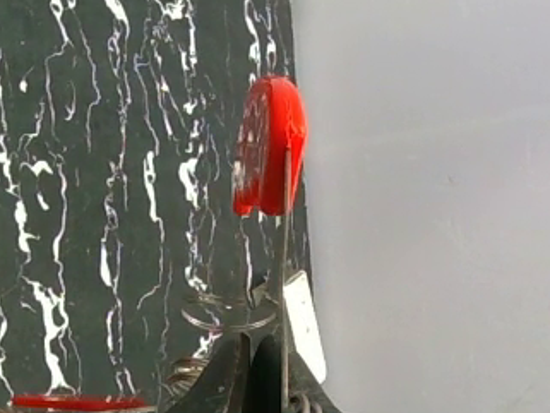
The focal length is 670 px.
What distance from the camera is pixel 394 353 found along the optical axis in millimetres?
736

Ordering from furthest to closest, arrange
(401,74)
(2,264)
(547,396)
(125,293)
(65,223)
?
(401,74) → (547,396) → (125,293) → (65,223) → (2,264)

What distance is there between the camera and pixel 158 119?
517mm

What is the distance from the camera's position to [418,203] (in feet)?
2.446

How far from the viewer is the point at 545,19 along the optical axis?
2.340ft

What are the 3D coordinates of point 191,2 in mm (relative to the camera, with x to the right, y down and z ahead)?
(-71, -171, 587)

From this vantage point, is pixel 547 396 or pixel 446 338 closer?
pixel 547 396

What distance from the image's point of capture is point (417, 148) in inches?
29.72

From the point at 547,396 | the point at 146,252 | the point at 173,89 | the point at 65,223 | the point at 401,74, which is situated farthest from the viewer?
the point at 401,74

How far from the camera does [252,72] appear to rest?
2.227 ft

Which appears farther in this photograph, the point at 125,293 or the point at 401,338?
the point at 401,338

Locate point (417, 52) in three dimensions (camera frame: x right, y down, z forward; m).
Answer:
(0.159, -0.171, 0.771)

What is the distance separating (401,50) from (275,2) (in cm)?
15.2

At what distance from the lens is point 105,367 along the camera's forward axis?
0.420 meters

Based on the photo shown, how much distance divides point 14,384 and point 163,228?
177mm

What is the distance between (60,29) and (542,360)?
54.1 centimetres

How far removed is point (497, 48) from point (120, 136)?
0.446 metres

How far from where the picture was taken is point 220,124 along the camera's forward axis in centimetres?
60.4

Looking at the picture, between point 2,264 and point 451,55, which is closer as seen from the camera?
point 2,264

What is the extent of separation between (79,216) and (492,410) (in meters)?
0.483

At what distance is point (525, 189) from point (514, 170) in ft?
0.074

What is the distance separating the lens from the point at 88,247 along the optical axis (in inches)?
16.73

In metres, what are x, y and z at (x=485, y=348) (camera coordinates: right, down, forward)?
(0.222, 0.150, 0.696)
